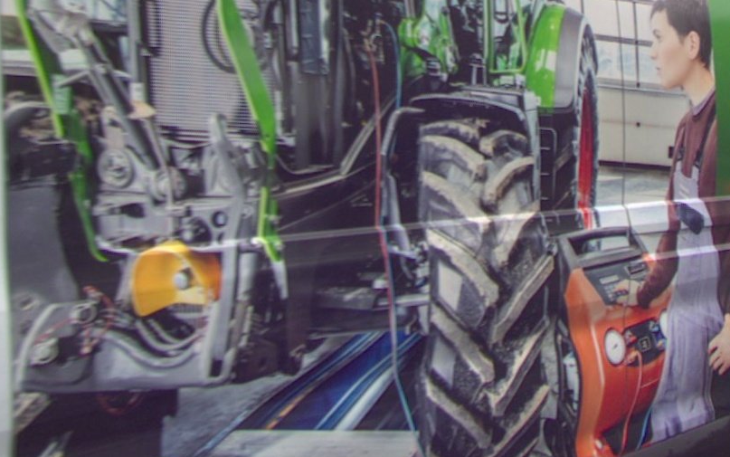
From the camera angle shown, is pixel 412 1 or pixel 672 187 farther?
pixel 672 187

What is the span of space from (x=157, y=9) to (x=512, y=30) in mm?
742

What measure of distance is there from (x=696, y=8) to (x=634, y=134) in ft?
1.75

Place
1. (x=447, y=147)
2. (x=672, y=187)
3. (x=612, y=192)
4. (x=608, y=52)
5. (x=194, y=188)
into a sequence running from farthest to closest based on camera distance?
(x=672, y=187), (x=612, y=192), (x=608, y=52), (x=447, y=147), (x=194, y=188)

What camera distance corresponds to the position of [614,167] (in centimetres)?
231

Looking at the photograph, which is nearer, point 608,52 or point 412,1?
point 412,1

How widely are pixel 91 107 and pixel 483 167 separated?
0.79 metres

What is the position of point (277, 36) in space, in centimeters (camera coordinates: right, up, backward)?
(-17, 36, -176)

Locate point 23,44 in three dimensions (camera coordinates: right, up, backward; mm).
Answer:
(-540, 283, -1453)

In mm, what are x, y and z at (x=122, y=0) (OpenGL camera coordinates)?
(-369, 339, -1388)

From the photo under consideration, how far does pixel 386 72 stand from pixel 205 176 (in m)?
0.38

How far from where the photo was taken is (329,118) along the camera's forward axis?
1.57 metres

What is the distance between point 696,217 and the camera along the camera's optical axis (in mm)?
2413

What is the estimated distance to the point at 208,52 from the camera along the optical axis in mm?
1480

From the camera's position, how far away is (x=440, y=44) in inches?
71.1

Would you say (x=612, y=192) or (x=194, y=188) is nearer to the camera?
(x=194, y=188)

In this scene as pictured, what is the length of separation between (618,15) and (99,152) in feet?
4.26

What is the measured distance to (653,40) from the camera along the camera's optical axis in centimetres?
239

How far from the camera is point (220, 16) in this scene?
167cm

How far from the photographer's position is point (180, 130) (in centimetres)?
152

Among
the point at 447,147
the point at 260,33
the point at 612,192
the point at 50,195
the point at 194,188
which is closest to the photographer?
the point at 50,195

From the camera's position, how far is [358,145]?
1.64 metres

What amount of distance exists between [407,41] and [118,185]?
65 cm
